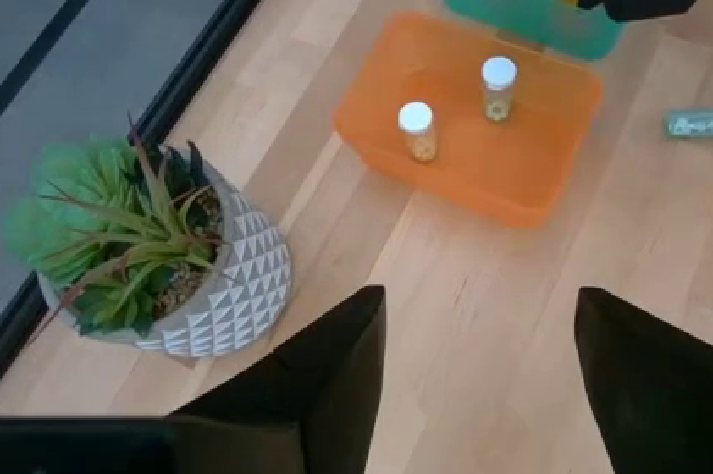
How should the jaws travel relative to themselves to get to the round white cap near (498,68)?
=> Right by 43 mm, up by 24 mm, forward by 357 mm
How far does the arm still need to advance before the fingertips are even with the orange bin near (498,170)?
=> Approx. 368 mm
Exercise: find the lateral displacement from the fingertips to the potted plant.
=> Left by 170 mm
